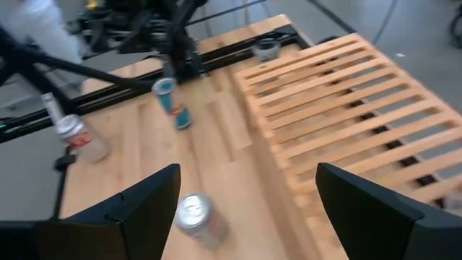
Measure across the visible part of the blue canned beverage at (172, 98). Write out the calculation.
True span ~ 13.3 cm
Opposite edges: (160, 79), (189, 124)
Span in pixels = sqrt((189 - 160)**2 + (124 - 79)**2) = 54 px
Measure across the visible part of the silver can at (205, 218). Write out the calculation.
True span ~ 5.9 cm
Opposite edges: (185, 232), (217, 210)
Span in pixels = sqrt((217 - 185)**2 + (232 - 210)**2) = 39 px
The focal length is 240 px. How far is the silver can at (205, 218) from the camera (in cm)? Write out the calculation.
Distance from the camera = focal length * true span / span in pixels = 240 * 5.9 / 39 = 36.3 cm
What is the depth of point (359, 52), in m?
0.417
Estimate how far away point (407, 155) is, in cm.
28.8
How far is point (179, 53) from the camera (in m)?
0.667
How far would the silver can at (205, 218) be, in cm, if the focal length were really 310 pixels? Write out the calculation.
Distance from the camera = focal length * true span / span in pixels = 310 * 5.9 / 39 = 46.9 cm
